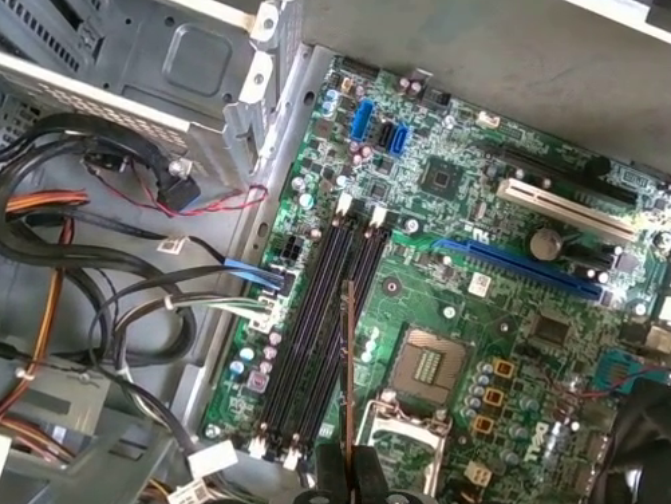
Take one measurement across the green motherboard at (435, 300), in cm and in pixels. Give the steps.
Actual size ≈ 22.8 cm
Endpoints: (269, 241), (627, 369)
Size in the image = sqrt((627 - 269)^2 + (369 - 241)^2) = 380 px
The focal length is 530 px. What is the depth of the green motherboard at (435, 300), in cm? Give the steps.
Distance = focal length * actual size / size in the image = 530 * 22.8 / 380 = 31.8 cm
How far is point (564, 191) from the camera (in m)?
0.317
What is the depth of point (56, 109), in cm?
25.3
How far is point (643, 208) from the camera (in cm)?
32.9
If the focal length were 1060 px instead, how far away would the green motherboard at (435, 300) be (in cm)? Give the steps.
Distance = focal length * actual size / size in the image = 1060 * 22.8 / 380 = 63.6 cm
